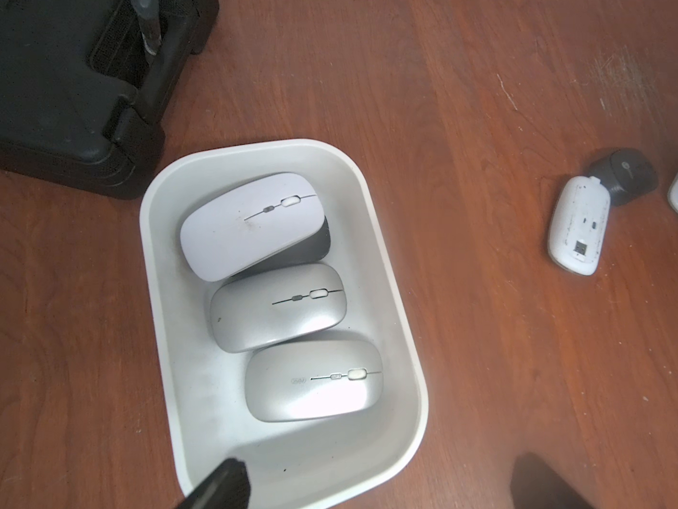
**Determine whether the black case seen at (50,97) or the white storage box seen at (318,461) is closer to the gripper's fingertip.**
white storage box

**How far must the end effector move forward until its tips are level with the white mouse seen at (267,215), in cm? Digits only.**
18.5

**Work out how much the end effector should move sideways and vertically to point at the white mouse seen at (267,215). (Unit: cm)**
9.0 left; 1.8 up

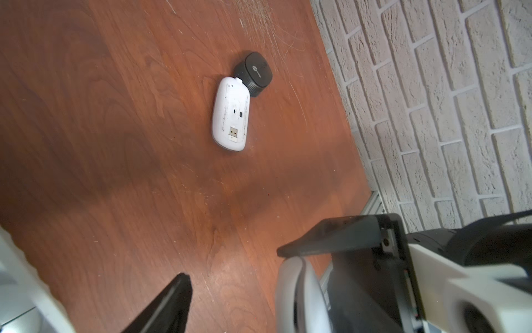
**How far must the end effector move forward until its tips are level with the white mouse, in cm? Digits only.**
23.2

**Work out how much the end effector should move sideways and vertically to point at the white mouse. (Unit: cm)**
4.6 left; 4.5 up

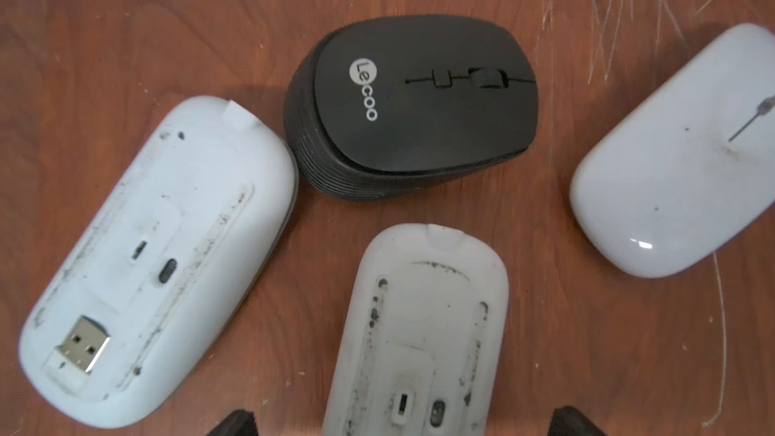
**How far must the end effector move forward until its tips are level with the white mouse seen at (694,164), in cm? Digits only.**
6.0

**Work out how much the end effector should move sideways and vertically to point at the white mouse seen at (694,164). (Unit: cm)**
10.9 right; 5.9 up

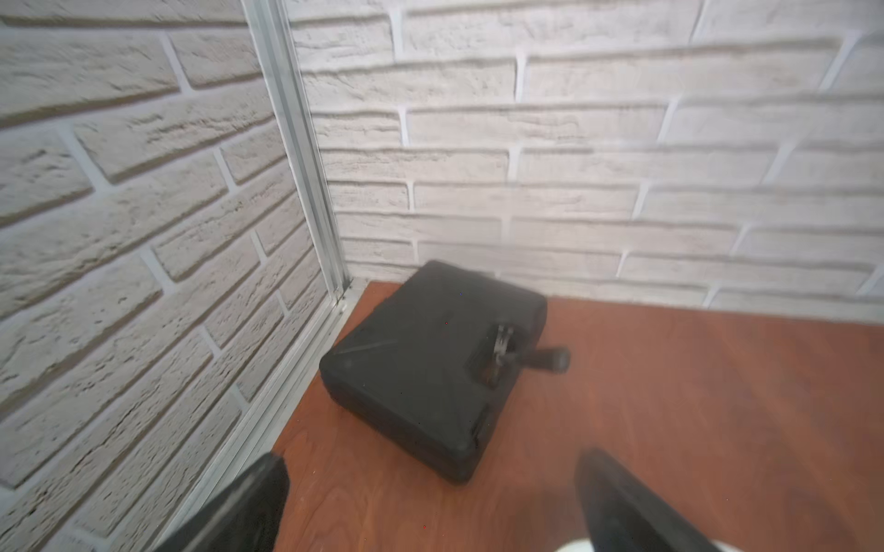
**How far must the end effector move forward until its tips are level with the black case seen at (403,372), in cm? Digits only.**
17.6

